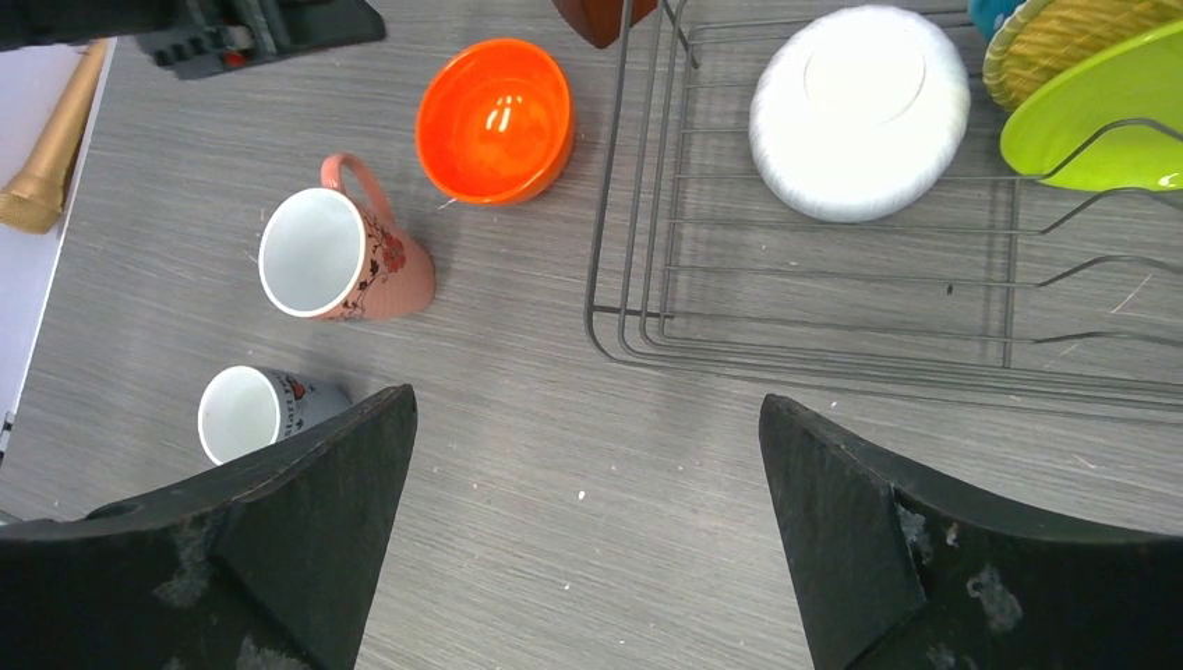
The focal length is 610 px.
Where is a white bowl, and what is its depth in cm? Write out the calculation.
Pixel: (858, 110)
Edge pixels: (749, 114), (968, 114)
Span in the image = 968 - 749 = 219 px
True span ≈ 11.0 cm
Depth = focal length × true span / span in the image = 610 × 11.0 / 219 = 30.6 cm
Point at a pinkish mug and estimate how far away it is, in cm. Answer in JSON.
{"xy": [343, 258], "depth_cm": 39.4}
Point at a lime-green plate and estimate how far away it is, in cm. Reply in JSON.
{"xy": [1074, 113], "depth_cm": 27.0}
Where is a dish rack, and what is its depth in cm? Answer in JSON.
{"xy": [836, 267], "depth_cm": 37.5}
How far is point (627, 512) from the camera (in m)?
0.399
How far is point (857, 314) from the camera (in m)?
0.369
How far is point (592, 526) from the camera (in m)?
0.406
